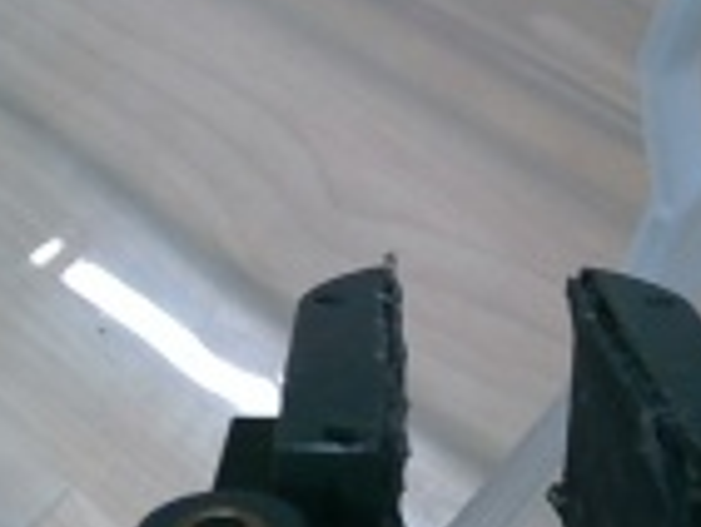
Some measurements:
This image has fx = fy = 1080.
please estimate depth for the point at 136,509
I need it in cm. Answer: 23.1 centimetres
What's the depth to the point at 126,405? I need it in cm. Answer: 24.5 centimetres
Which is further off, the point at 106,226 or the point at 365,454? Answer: the point at 106,226
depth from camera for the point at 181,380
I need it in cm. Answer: 24.6 centimetres
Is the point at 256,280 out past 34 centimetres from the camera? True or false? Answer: false
